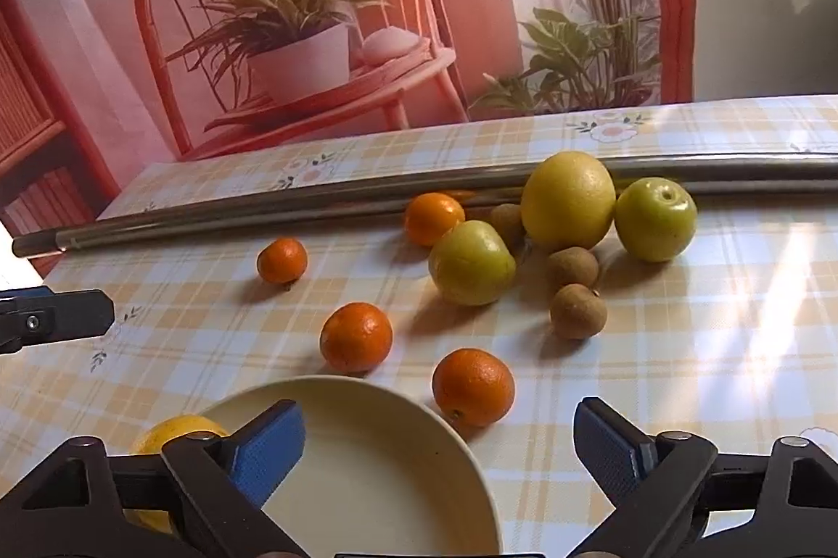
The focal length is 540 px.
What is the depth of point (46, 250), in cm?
52.4
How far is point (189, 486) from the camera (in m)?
0.072
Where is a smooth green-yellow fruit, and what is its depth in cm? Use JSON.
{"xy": [567, 197], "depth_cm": 28.7}
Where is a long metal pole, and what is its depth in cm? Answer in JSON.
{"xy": [756, 174], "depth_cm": 29.8}
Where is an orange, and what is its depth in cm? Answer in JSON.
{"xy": [357, 335], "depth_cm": 27.6}
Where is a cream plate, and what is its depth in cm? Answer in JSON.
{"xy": [381, 478], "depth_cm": 23.3}
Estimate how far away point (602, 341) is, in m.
0.266
